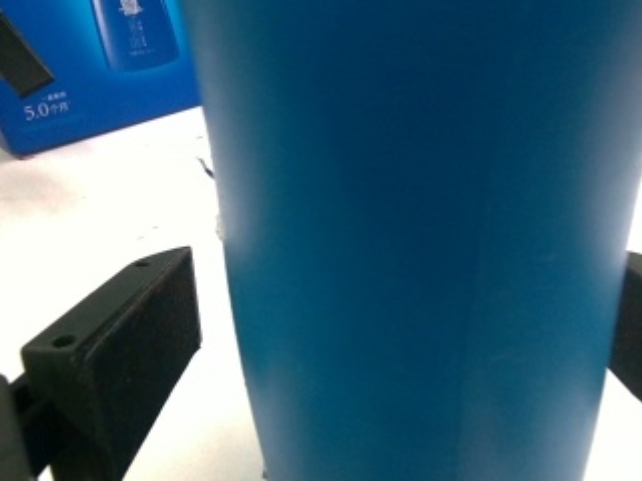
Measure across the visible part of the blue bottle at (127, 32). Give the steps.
Real size ≈ 6.1 cm
Edge pixels: (102, 38), (170, 24)
Apparent size = √((170 - 102)² + (38 - 24)²) = 69 px
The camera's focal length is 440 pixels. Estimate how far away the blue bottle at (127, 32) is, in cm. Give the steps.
Depth = focal length × real size / apparent size = 440 × 6.1 / 69 = 38.9 cm
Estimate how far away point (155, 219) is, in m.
0.255
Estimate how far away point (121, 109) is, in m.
0.389
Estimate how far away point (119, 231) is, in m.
0.245
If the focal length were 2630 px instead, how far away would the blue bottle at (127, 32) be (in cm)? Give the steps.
Depth = focal length × real size / apparent size = 2630 × 6.1 / 69 = 232.5 cm
